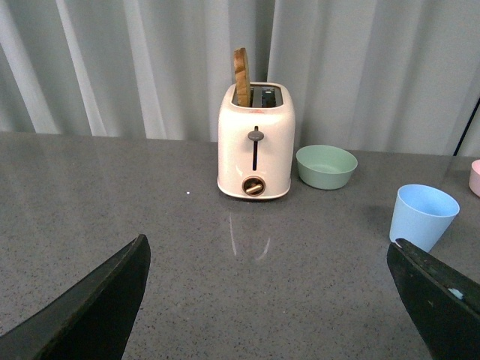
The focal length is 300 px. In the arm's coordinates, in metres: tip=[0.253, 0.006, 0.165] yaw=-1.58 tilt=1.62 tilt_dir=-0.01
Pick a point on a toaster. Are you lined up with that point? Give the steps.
Toaster: pixel (257, 133)
Going straight down, the gripper lands: below the picture
Gap right in the picture ~ 0.021 m
Gap up in the picture ~ 0.356 m
Picture right, in the arm's axes = (cos(yaw), sin(yaw)) = (cos(-1.58), sin(-1.58)) = (-0.009, -1.000)
Picture up, in the arm's axes = (-sin(yaw), cos(yaw)) = (1.000, -0.009)
Move = gap right * picture right + gap up * picture up = 0.021 * (-0.009, -1.000) + 0.356 * (1.000, -0.009) = (0.356, -0.024) m
Goal = tip + move = (0.253, 0.006) + (0.356, -0.024) = (0.609, -0.018) m
Length of the move = sqrt(0.356**2 + (-0.024)**2) = 0.357 m
Lined up (within 0.02 m)? 0.357 >= 0.02, so no
